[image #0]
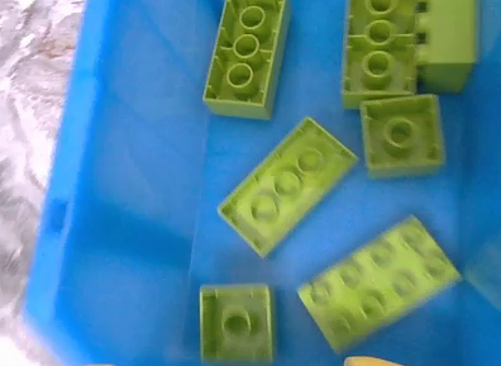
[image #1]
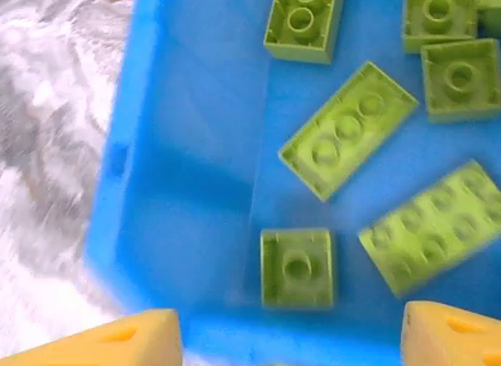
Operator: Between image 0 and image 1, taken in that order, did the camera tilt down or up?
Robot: down
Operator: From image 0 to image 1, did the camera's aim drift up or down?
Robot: down
